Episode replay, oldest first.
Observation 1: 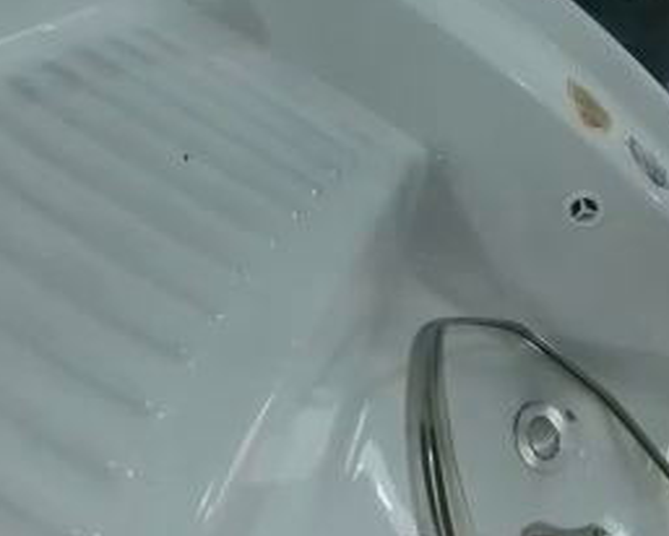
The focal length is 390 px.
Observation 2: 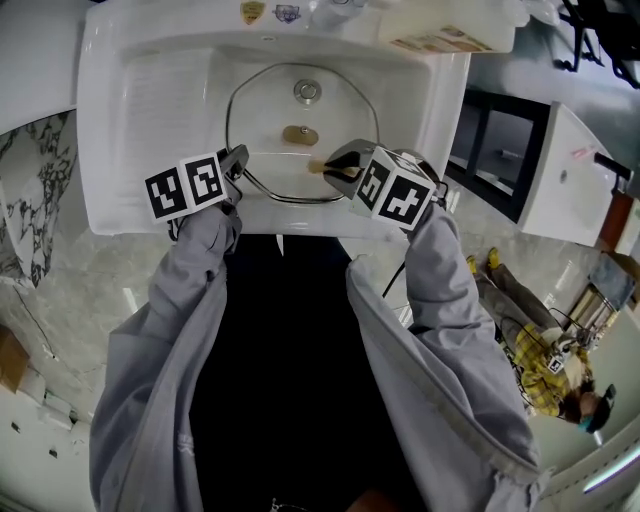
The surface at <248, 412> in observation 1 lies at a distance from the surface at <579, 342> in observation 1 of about 0.268 metres.
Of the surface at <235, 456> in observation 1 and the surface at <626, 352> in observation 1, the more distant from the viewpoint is the surface at <626, 352> in observation 1.
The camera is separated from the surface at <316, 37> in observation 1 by 0.215 metres.
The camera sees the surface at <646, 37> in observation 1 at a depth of 0.318 metres.
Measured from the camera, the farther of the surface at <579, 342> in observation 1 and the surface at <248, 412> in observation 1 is the surface at <579, 342> in observation 1.
